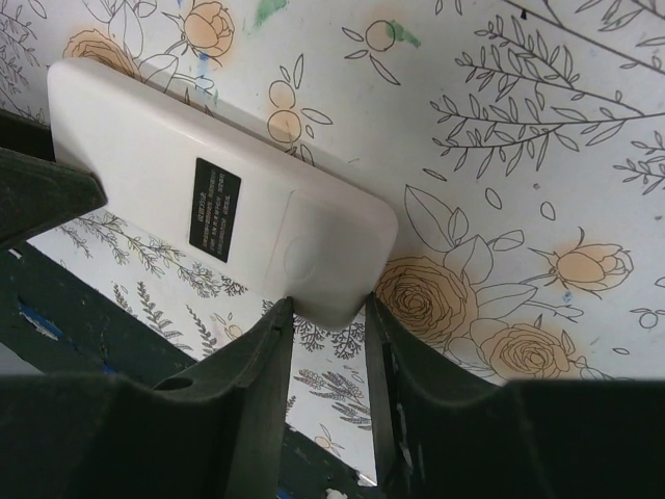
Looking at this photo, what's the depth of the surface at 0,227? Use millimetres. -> 138 millimetres
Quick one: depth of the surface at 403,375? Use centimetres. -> 7.9 centimetres
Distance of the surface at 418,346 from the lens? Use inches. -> 3.8 inches
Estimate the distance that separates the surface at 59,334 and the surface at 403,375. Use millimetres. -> 268 millimetres
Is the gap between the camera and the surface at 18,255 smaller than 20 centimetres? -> no
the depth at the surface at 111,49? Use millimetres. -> 149 millimetres
